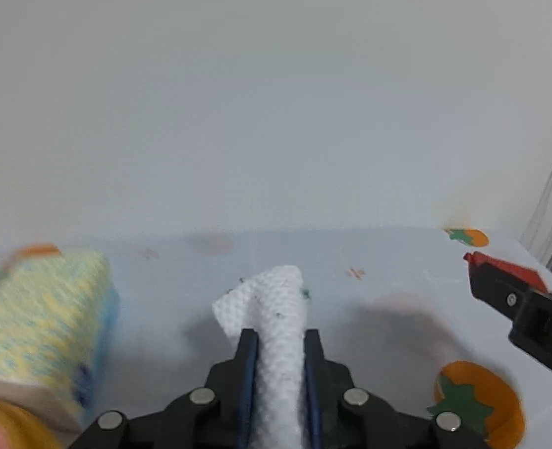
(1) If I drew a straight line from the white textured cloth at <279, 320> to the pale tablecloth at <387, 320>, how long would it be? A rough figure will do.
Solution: approximately 16 centimeters
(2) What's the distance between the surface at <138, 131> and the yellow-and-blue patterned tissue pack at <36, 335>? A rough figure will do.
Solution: approximately 22 centimeters
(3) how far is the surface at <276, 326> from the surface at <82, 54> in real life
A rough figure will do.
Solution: approximately 31 centimeters
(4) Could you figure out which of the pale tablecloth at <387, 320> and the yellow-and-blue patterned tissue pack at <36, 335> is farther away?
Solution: the pale tablecloth
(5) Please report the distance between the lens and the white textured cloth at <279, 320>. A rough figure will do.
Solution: approximately 11 centimeters
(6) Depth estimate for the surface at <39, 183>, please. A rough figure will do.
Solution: approximately 27 centimeters
